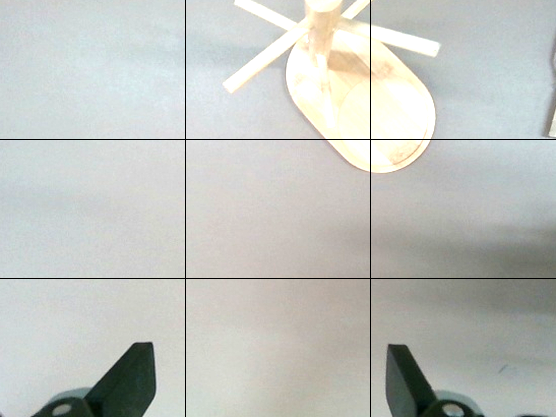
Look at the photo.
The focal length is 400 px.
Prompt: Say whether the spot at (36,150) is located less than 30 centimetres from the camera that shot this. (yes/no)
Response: no

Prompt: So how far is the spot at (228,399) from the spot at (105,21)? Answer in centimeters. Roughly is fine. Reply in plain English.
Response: About 59 centimetres apart.

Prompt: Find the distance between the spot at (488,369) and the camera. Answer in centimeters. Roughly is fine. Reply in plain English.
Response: It's 60 centimetres away.

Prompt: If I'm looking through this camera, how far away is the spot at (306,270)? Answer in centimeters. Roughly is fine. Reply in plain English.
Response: Roughly 58 centimetres.

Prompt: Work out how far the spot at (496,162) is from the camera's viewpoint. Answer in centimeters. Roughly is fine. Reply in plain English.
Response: 53 centimetres.

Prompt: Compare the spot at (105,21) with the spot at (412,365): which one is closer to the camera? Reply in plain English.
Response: The closer one is the spot at (412,365).

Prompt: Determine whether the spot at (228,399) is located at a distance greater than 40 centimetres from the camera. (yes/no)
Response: yes

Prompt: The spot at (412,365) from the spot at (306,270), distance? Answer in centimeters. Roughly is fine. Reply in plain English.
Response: Estimated: 46 centimetres.

